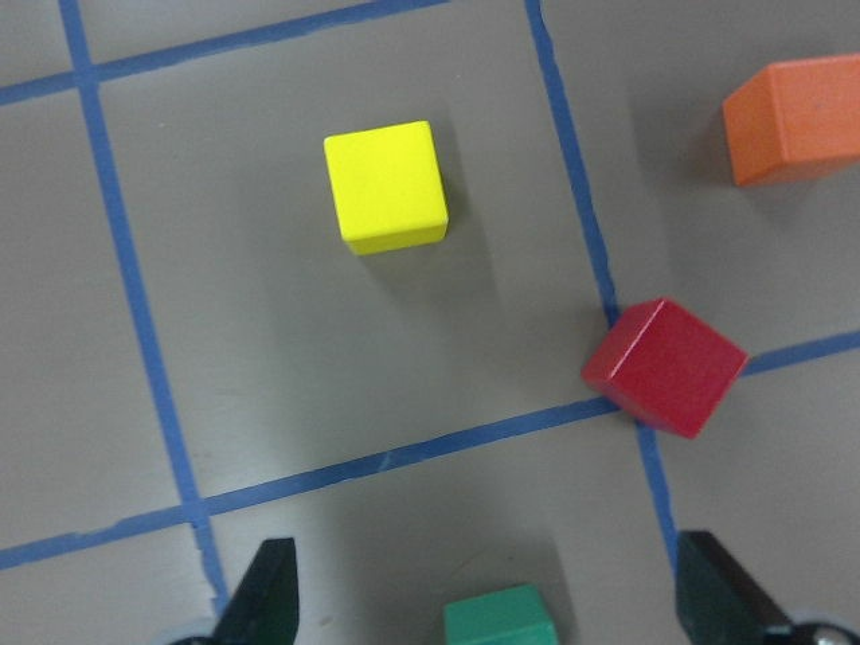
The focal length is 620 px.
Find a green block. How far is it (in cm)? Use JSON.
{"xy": [512, 617], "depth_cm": 29.2}
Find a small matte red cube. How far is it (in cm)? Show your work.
Position in the image: (661, 366)
Edges: (611, 330), (717, 403)
Size in pixels = sqrt((717 - 611)^2 + (403 - 330)^2) = 129 px
True size ≈ 6.1 cm
Depth = focal length * true size / size in pixels = 620 * 6.1 / 129 = 29.3 cm
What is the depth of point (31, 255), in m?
0.328
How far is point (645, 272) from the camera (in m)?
0.335
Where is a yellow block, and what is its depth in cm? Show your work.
Position in the image: (383, 168)
Edges: (376, 130), (398, 247)
Size in pixels = sqrt((398 - 376)^2 + (247 - 130)^2) = 119 px
True size ≈ 5.6 cm
Depth = focal length * true size / size in pixels = 620 * 5.6 / 119 = 29.2 cm
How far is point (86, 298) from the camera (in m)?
0.328
